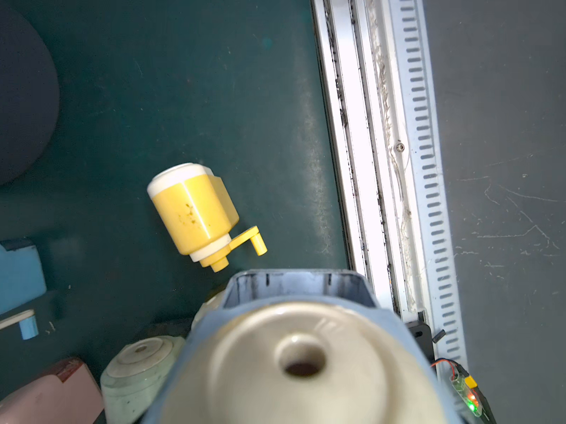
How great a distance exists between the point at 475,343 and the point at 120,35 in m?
0.534

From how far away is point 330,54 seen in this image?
0.266m

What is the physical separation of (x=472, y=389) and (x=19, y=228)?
53.3 cm

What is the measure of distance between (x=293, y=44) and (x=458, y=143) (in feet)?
0.746

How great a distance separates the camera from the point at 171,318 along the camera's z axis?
27.6 cm

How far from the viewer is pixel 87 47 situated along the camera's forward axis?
25.3cm

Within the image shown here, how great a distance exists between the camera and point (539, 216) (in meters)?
0.288

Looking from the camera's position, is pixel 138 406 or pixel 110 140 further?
pixel 110 140

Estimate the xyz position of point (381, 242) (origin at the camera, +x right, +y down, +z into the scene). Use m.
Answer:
(0.120, 0.035, 0.283)

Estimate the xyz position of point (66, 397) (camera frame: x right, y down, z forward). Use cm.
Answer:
(-20.0, 16.1, 24.0)

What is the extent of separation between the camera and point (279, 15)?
260 millimetres

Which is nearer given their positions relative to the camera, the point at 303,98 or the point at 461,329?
the point at 303,98

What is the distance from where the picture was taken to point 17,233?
0.860 ft

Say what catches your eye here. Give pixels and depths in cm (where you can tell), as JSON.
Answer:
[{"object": "blue-grey pencil sharpener", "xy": [301, 352]}, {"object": "yellow sharpener", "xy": [195, 208], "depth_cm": 18.9}]

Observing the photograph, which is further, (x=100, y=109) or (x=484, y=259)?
(x=484, y=259)

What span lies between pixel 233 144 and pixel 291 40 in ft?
0.422

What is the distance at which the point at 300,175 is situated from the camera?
274 mm

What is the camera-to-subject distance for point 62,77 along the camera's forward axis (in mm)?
254
